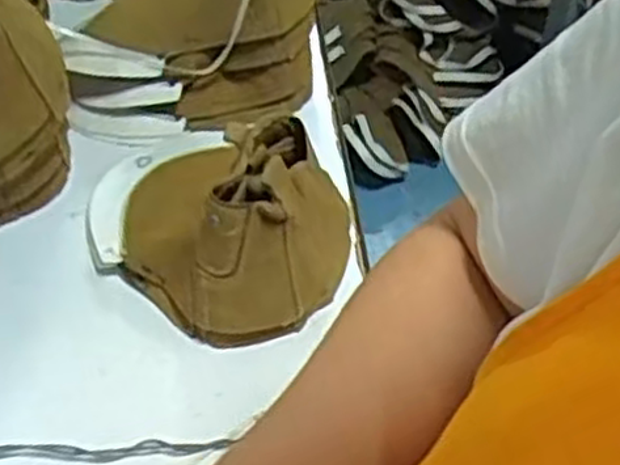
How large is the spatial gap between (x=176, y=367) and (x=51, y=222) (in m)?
0.208

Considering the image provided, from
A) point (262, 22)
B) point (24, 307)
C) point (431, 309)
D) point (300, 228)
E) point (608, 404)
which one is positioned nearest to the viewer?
point (608, 404)

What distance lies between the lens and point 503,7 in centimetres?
199.3

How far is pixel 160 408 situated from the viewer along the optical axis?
2.288ft

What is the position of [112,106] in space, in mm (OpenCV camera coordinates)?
(-191, -122, 904)

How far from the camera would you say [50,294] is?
790 millimetres

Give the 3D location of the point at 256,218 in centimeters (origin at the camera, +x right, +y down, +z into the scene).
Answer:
(-3.8, -1.0, 64.7)

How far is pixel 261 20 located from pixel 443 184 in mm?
1172

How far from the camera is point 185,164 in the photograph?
0.846 m

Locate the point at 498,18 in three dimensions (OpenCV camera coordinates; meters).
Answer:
(0.426, -0.482, 2.008)

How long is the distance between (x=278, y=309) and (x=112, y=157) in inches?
10.75

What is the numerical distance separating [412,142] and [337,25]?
315 millimetres

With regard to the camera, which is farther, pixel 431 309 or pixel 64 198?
pixel 64 198

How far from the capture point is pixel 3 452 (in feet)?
2.233

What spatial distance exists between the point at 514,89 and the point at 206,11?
1.968 feet

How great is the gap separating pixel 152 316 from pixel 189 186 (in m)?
0.120

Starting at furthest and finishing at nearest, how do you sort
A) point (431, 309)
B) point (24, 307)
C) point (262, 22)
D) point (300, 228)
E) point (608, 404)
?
point (262, 22)
point (24, 307)
point (300, 228)
point (431, 309)
point (608, 404)

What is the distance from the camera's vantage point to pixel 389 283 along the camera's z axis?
0.370 metres

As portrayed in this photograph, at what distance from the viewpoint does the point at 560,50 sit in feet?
1.010

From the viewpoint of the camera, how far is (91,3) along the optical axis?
107.6 cm

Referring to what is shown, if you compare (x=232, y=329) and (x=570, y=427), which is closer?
(x=570, y=427)

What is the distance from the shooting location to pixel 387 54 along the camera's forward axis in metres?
2.045
